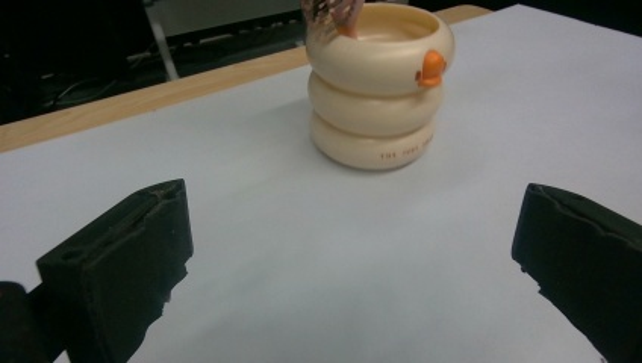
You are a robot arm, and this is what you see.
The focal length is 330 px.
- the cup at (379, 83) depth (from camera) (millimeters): 204
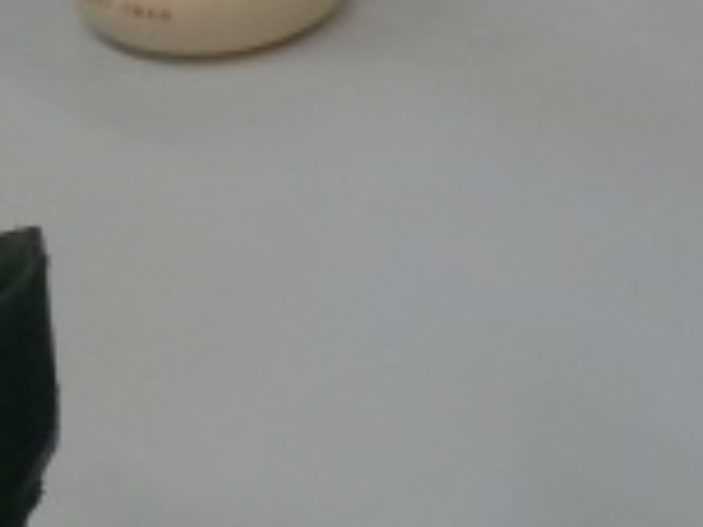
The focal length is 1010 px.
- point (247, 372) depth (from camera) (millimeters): 227
